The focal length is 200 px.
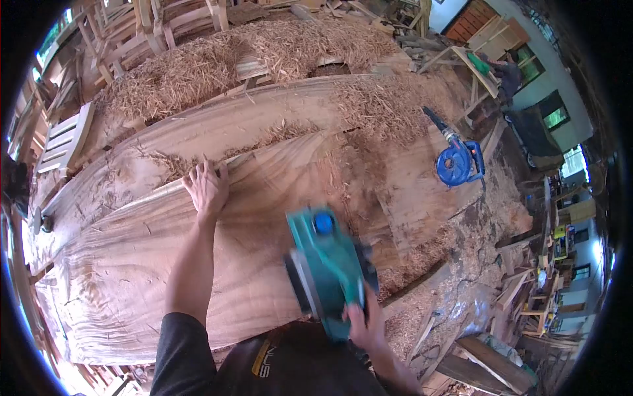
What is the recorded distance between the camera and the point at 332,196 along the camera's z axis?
50.6cm

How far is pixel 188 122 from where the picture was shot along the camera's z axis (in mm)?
512

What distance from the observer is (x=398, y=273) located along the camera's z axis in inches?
56.95

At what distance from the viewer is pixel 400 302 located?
127.0 cm

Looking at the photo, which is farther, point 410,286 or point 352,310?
point 410,286

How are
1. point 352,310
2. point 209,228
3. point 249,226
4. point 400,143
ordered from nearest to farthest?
point 352,310
point 209,228
point 249,226
point 400,143

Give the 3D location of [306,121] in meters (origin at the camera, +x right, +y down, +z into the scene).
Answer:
(-0.017, -0.248, 0.600)

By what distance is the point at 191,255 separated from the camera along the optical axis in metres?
0.31

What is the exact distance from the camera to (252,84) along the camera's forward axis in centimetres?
91.5

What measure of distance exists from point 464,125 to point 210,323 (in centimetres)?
356.1

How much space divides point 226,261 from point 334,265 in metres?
0.25

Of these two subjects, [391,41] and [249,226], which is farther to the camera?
[391,41]

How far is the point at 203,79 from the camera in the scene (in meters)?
0.54

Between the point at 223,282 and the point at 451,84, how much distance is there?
13.370ft

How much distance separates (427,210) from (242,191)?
58.3 centimetres

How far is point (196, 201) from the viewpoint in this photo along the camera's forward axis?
413mm

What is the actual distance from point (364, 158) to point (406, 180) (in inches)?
6.65

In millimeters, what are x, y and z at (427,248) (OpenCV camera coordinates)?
(1032, 422, 1566)

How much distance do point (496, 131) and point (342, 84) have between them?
10.616 feet

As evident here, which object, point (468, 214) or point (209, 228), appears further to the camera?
point (468, 214)

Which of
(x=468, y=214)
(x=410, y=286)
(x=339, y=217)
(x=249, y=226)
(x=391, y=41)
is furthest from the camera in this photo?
(x=468, y=214)

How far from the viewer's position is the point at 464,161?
55.1 centimetres

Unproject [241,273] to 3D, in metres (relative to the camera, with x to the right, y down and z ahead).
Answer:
(-0.160, 0.162, 0.417)
